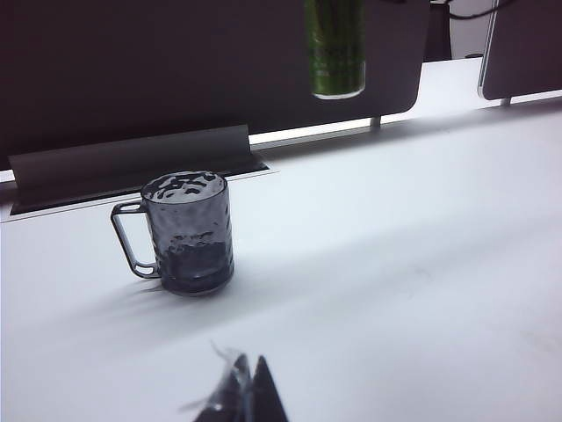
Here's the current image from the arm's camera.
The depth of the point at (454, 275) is 398mm.
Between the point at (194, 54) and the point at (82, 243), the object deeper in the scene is the point at (194, 54).
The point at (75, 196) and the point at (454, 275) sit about 518mm from each other.
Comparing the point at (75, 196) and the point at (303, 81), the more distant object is the point at (303, 81).
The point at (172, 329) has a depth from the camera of 341mm.
